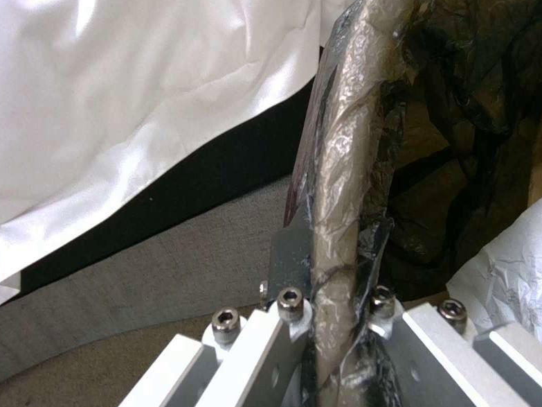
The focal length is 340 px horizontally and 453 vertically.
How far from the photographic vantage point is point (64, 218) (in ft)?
0.834

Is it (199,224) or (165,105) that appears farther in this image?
(199,224)

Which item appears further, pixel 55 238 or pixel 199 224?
pixel 199 224

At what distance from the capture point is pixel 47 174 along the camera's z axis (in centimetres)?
24.6

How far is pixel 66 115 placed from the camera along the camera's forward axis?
9.34 inches

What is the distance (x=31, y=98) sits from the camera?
22.4cm

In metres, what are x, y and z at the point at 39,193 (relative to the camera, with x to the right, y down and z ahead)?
(-0.164, -0.006, 0.248)

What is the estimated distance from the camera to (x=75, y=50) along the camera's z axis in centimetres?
22.5

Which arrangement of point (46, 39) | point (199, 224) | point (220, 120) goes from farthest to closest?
point (199, 224)
point (220, 120)
point (46, 39)

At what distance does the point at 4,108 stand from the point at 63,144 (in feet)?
0.115

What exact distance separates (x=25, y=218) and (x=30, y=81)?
75 millimetres

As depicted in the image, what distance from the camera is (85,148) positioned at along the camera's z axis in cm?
25.1

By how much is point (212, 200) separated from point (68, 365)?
1.126 feet

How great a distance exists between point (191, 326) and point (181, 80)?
0.356 m

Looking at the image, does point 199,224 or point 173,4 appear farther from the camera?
point 199,224

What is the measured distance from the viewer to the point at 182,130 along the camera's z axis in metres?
0.279

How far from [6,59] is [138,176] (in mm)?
95

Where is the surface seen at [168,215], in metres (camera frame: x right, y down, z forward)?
(-0.124, 0.011, 0.419)

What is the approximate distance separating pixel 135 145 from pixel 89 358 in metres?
0.400

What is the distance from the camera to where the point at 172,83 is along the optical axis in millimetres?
261

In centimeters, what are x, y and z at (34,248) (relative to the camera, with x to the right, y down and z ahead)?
(-16.9, 2.4, 25.0)

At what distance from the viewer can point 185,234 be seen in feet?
1.482

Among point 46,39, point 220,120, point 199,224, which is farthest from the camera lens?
point 199,224
